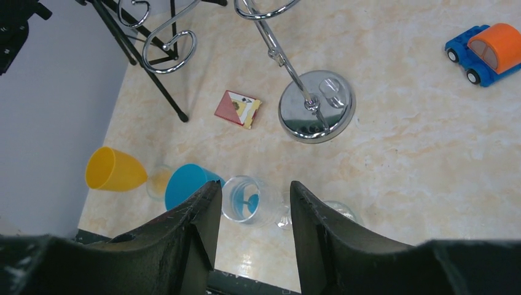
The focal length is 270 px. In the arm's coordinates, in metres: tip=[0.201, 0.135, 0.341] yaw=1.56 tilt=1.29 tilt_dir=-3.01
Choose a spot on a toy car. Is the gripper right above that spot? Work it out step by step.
Toy car: at (483, 49)
Spot straight below the gripper: (348, 231)
Gap right in the picture ≈ 0.223 m
Gap up in the picture ≈ 0.228 m
Picture right, in the arm's axes = (cos(yaw), sin(yaw)) = (cos(1.56), sin(1.56)) = (0.011, 1.000)
Picture up, in the arm's axes = (-sin(yaw), cos(yaw)) = (-1.000, 0.011)
Move = gap right · picture right + gap up · picture up = 0.223 · (0.011, 1.000) + 0.228 · (-1.000, 0.011) = (-0.226, 0.226) m
Goal = tip + move = (0.201, 0.135) + (-0.226, 0.226) = (-0.025, 0.361) m
Distance to move = √((-0.226)² + 0.226²) = 0.320 m
Lined up (within 0.02 m)? 0.320 ≥ 0.02, so no
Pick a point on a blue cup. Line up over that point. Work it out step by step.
Blue cup: at (190, 176)
Spot straight below the gripper: (348, 231)
Gap right in the picture ≈ -0.200 m
Gap up in the picture ≈ 0.077 m
Picture right, in the arm's axes = (cos(yaw), sin(yaw)) = (cos(1.56), sin(1.56)) = (0.011, 1.000)
Picture up, in the arm's axes = (-sin(yaw), cos(yaw)) = (-1.000, 0.011)
Move = gap right · picture right + gap up · picture up = -0.200 · (0.011, 1.000) + 0.077 · (-1.000, 0.011) = (-0.079, -0.199) m
Goal = tip + move = (0.201, 0.135) + (-0.079, -0.199) = (0.122, -0.064) m
Distance to move = √((-0.079)² + (-0.199)²) = 0.214 m
Lined up before the move (within 0.02 m)? 0.214 ≥ 0.02, so no
